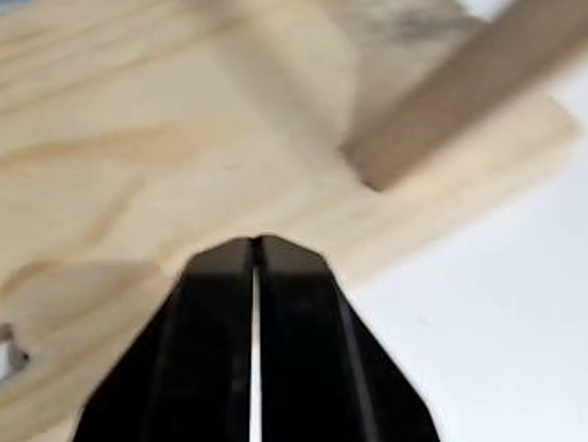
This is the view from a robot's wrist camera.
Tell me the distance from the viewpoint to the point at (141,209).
Estimated at 15.1 cm.
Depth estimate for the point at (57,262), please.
It's 14.2 cm away.
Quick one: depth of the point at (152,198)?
Maybe 15.2 cm.
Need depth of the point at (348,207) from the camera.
It's about 15.7 cm away.
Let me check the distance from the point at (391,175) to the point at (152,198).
About 6.8 cm.
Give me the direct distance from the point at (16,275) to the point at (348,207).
I'd say 9.4 cm.
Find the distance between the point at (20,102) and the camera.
16.1 cm.
